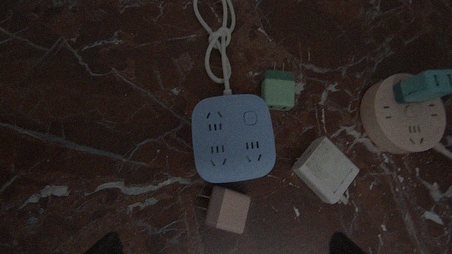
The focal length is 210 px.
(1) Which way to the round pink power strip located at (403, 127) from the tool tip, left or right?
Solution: right
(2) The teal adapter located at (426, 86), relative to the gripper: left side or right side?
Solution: right
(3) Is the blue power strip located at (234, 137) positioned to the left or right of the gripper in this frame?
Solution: right
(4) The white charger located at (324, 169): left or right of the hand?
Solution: right
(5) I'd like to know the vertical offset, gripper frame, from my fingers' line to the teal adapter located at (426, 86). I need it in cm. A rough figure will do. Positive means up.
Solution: 2
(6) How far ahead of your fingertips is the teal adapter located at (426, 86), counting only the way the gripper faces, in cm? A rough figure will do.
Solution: 17
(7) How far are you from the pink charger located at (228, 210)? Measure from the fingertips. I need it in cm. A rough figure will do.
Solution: 15
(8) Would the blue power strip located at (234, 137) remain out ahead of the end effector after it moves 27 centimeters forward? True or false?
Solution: false
